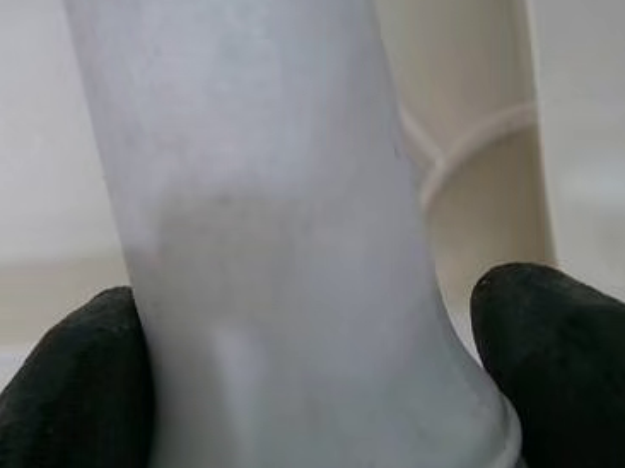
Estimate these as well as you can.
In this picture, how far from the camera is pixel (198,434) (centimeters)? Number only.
7.8

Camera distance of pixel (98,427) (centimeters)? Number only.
6.9

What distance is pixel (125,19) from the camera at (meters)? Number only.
0.075

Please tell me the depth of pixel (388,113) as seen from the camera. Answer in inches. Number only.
3.2

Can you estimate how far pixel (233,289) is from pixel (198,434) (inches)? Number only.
0.7

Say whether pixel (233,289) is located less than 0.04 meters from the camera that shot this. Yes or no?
No

